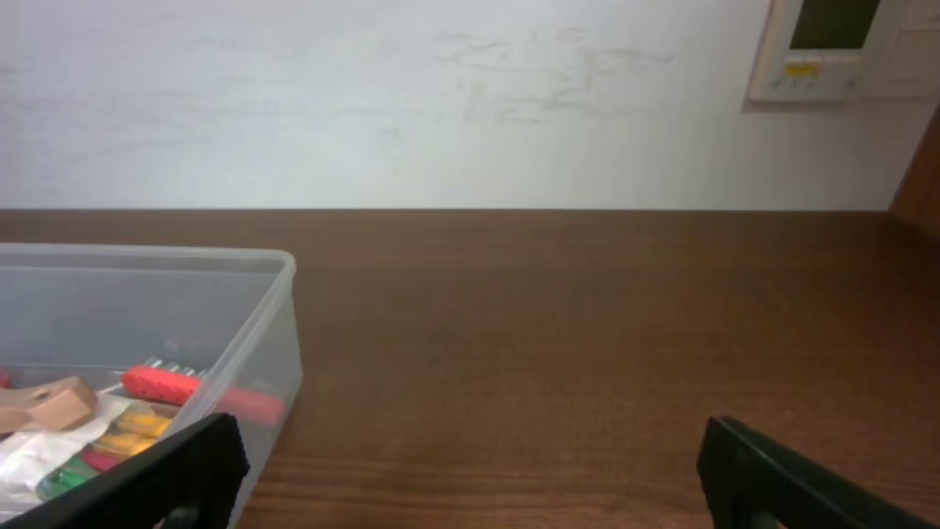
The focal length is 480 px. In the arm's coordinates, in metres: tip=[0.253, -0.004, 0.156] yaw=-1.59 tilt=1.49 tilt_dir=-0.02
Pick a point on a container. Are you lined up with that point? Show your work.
Container: at (109, 307)
Spot straight below the gripper: below the image
Offset right in the image: about -0.249 m
Offset up in the image: about 0.205 m
Image right, in the arm's axes = (cos(yaw), sin(yaw)) = (cos(-1.59), sin(-1.59)) = (-0.019, -1.000)
Image up, in the arm's axes = (-sin(yaw), cos(yaw)) = (1.000, -0.019)
Move = offset right * image right + offset up * image up = -0.249 * (-0.019, -1.000) + 0.205 * (1.000, -0.019) = (0.210, 0.245) m
Target = tip + move = (0.253, -0.004) + (0.210, 0.245) = (0.463, 0.241) m
Length of the move = sqrt(0.210^2 + 0.245^2) = 0.323 m
Lined up (within 0.02 m)? 0.323 >= 0.02, so no
